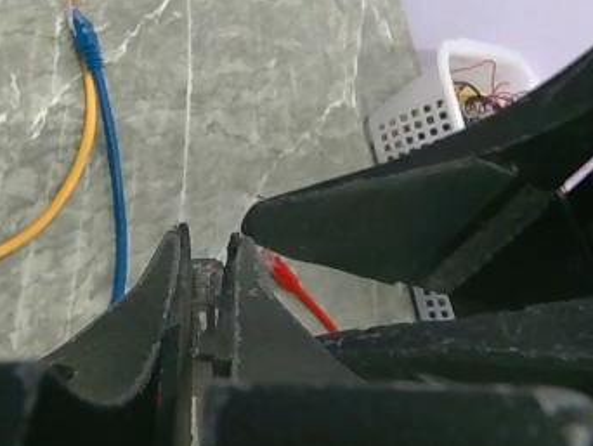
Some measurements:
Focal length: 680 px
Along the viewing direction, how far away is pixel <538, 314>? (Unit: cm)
14.8

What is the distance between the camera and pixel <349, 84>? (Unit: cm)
65.0

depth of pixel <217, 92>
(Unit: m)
0.489

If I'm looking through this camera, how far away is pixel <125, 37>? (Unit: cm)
42.5

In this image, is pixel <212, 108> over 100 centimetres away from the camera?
no

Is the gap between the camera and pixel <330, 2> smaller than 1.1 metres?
yes

